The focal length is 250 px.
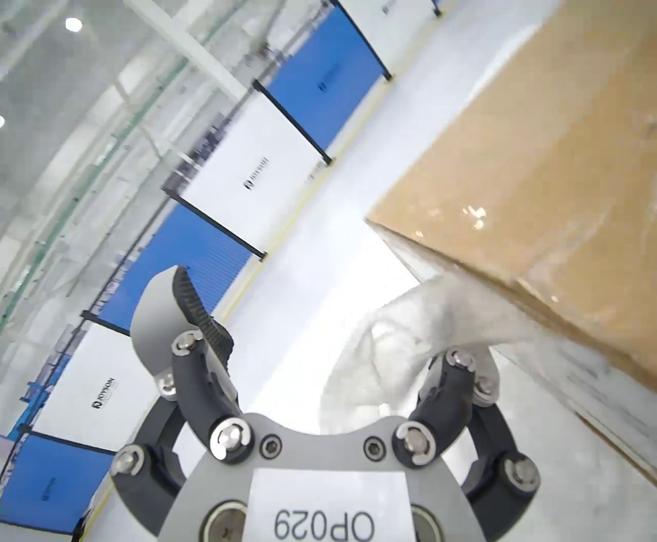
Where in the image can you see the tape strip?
(406,329)

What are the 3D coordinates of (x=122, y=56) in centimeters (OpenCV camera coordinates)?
(-437.8, -489.2, 492.6)

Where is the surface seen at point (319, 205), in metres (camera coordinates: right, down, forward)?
(0.002, -0.716, 2.466)

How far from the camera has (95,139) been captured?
17.809 feet

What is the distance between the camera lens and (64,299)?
20.827 ft

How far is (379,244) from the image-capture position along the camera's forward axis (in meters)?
1.474

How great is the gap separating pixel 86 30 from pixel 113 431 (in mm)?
7179

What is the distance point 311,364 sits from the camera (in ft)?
4.351

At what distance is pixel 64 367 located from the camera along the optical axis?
2.166 m

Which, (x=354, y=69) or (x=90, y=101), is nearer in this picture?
(x=354, y=69)

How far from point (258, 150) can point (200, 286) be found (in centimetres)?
157.2

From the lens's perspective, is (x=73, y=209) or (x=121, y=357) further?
(x=73, y=209)

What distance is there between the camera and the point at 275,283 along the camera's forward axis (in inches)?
87.33

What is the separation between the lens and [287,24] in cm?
662.9

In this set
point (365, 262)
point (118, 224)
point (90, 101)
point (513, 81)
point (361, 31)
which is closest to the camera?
point (513, 81)

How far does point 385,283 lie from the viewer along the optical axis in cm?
126.8

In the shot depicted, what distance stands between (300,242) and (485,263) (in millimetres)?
2252
